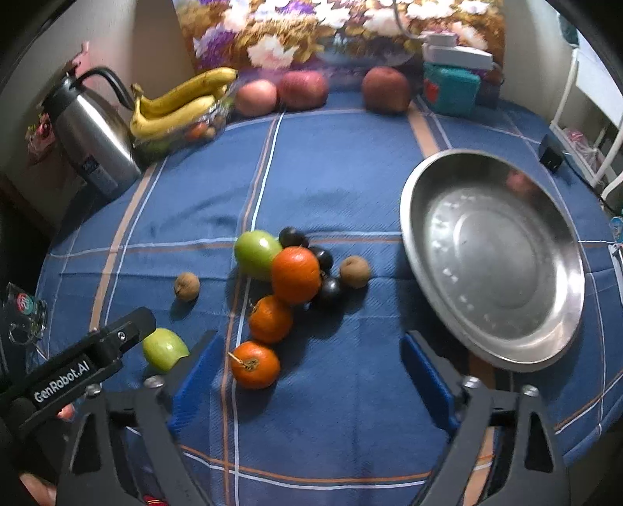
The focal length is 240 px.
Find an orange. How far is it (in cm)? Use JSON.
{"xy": [295, 269], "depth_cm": 15.5}
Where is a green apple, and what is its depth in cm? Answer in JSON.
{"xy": [256, 248], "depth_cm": 18.6}
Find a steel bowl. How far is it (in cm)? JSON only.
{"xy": [494, 257], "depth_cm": 18.5}
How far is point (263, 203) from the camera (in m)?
0.25
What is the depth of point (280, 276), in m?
0.16
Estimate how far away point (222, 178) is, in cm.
27.7
